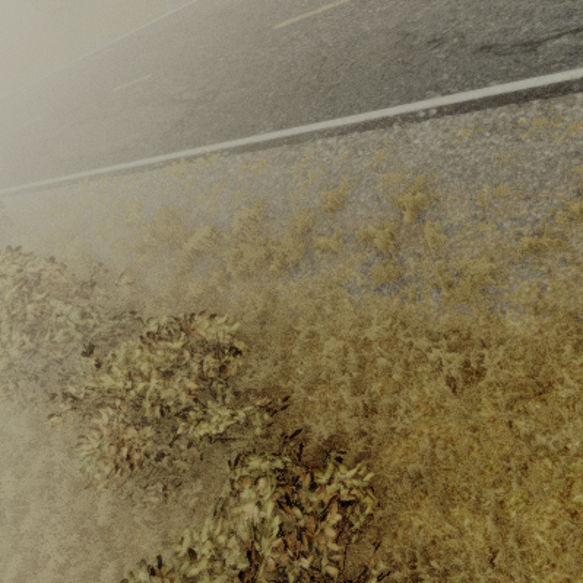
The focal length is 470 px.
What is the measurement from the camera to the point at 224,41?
1310 centimetres

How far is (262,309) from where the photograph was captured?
333 inches

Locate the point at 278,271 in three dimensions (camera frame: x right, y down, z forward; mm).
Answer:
(-242, -372, 8246)

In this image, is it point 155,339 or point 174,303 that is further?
point 174,303

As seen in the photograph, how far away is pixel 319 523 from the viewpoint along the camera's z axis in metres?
4.37

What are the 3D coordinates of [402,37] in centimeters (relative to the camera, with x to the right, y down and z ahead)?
(215, -495, 899)

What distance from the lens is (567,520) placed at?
4.99m

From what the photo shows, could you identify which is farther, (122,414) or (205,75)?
(205,75)

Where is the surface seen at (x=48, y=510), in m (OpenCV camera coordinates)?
(-4.62, 4.15, 8.90)

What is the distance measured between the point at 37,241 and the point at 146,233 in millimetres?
4967

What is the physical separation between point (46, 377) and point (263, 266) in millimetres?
5347

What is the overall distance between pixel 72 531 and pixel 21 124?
19135 millimetres

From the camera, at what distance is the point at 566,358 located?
5.59 meters

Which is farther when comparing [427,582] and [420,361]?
[420,361]

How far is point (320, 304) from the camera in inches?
305

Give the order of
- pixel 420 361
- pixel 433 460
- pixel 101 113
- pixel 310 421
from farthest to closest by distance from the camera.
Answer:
1. pixel 101 113
2. pixel 310 421
3. pixel 420 361
4. pixel 433 460

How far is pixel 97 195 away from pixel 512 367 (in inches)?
482

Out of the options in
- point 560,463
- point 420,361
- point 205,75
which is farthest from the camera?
point 205,75

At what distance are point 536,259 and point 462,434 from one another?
2.43 m

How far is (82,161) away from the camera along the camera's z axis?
1517 centimetres

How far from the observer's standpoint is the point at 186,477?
7463mm

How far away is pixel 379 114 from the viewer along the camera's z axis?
8559 mm
